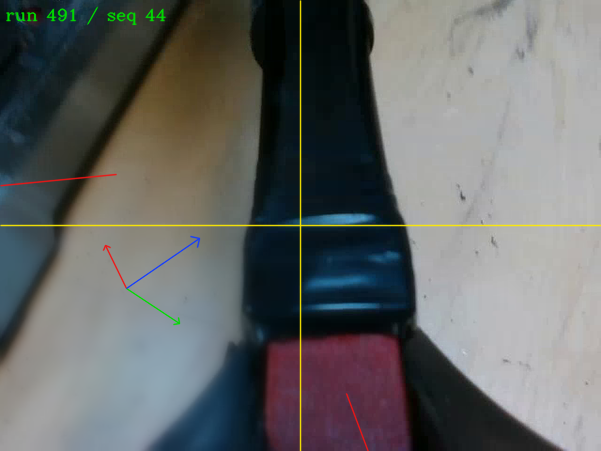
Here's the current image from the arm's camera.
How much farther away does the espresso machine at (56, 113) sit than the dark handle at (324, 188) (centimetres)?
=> 13.5 centimeters.
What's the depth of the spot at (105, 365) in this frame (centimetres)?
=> 23.6 centimeters.
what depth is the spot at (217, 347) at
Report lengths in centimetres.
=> 24.1 centimeters.
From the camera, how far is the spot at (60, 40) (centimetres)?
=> 24.2 centimeters.
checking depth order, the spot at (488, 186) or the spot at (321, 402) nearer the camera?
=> The spot at (321, 402).
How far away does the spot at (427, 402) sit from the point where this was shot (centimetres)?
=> 8.4 centimeters.
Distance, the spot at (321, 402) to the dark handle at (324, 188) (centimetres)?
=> 3.6 centimeters.
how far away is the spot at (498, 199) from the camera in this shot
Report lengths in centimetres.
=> 27.6 centimeters.
